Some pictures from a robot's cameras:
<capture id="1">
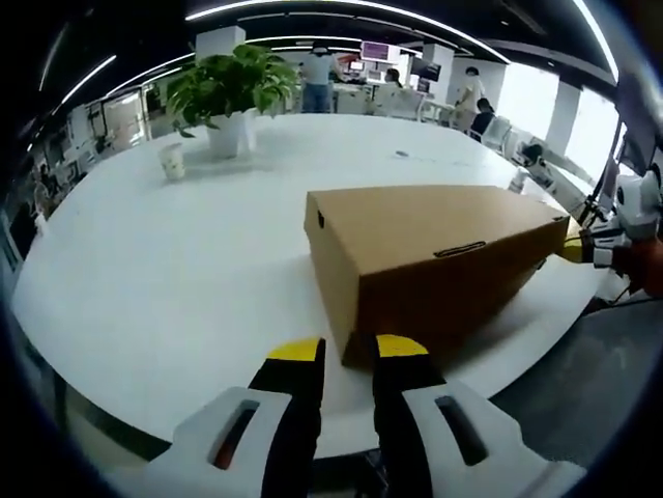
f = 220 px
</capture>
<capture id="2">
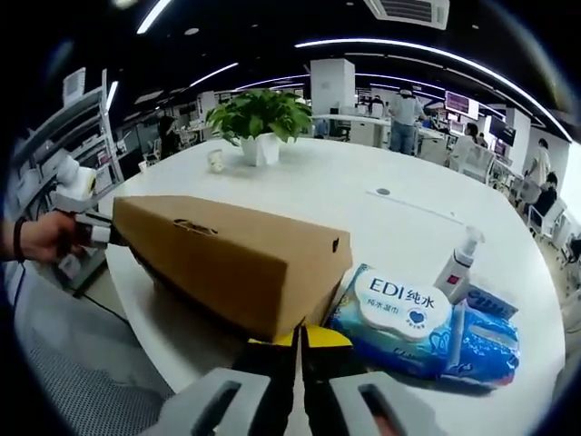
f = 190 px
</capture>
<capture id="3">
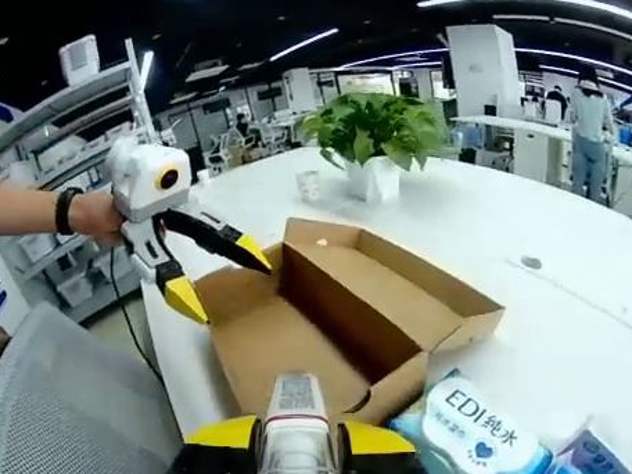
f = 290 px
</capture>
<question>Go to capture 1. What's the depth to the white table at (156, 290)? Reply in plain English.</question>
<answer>I'd estimate 208 millimeters.</answer>
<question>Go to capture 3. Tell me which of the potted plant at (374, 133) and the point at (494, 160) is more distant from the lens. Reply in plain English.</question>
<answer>The point at (494, 160) is further.</answer>
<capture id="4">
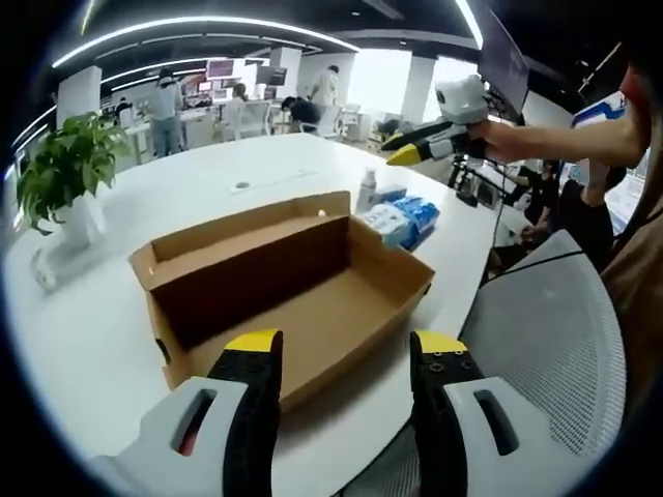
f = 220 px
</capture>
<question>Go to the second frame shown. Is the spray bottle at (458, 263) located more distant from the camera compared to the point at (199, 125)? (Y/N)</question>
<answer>N</answer>
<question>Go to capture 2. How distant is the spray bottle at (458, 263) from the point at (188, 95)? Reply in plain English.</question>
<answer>Somewhere around 7423 millimeters.</answer>
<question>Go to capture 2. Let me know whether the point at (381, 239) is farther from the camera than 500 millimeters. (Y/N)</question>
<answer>N</answer>
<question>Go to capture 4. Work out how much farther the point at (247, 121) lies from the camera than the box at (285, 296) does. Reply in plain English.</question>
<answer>Looks like 2015 millimeters.</answer>
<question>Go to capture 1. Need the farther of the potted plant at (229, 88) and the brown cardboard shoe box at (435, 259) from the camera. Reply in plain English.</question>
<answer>The potted plant, by depth.</answer>
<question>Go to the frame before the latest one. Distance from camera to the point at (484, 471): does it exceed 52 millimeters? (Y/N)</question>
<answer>Y</answer>
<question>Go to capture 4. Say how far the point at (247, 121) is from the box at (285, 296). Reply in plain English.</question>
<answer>About 2789 millimeters.</answer>
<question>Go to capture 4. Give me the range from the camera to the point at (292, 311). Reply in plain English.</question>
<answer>It's about 272 millimeters away.</answer>
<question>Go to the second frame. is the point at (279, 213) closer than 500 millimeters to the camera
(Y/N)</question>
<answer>Y</answer>
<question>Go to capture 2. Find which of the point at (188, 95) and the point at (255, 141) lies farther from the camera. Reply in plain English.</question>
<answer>The point at (188, 95) is further away.</answer>
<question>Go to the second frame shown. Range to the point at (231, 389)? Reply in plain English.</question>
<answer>Its depth is about 49 millimeters.</answer>
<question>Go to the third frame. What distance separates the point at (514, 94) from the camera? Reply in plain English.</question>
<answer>Roughly 3753 millimeters.</answer>
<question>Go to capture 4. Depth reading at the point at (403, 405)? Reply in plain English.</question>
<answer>Estimated at 189 millimeters.</answer>
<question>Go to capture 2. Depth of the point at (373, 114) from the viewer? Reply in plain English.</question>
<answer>It's roughly 4152 millimeters from the lens.</answer>
